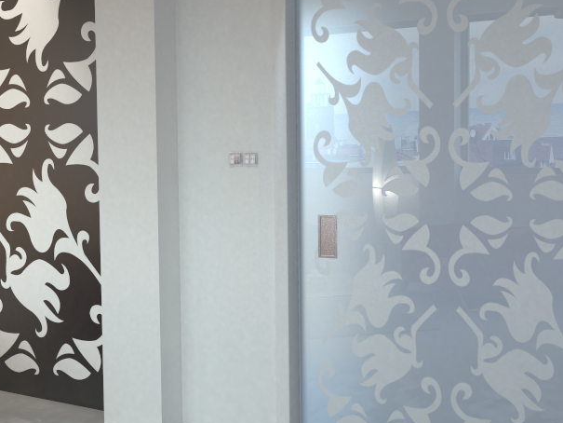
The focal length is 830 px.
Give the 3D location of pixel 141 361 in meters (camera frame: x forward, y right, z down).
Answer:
(4.49, -0.76, 0.82)

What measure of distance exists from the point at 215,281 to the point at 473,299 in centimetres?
136

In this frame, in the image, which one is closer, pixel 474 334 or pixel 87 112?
pixel 474 334

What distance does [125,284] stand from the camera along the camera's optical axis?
4.50 metres

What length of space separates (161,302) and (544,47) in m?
2.28

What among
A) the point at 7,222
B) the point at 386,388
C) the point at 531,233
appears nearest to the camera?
the point at 531,233

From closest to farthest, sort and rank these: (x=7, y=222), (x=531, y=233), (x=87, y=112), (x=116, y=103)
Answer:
(x=531, y=233)
(x=116, y=103)
(x=87, y=112)
(x=7, y=222)

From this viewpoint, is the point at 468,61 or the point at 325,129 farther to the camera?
the point at 325,129

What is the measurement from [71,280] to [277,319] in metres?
1.42

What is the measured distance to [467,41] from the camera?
385cm

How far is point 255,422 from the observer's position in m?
4.42

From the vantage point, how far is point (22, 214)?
5.09 meters

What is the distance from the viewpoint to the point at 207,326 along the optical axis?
4516 mm

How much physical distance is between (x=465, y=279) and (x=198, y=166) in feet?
4.97

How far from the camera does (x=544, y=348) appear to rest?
3.81 m

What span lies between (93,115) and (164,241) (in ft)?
3.06

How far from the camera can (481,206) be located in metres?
3.88

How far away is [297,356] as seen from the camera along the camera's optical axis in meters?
4.36

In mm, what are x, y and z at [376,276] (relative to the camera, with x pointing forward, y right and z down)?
(4142, 467, 319)

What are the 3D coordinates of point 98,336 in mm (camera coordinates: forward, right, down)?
(4878, -1094, 747)

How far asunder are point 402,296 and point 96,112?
206cm

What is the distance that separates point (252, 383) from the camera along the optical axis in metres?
4.41

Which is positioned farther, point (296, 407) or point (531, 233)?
point (296, 407)
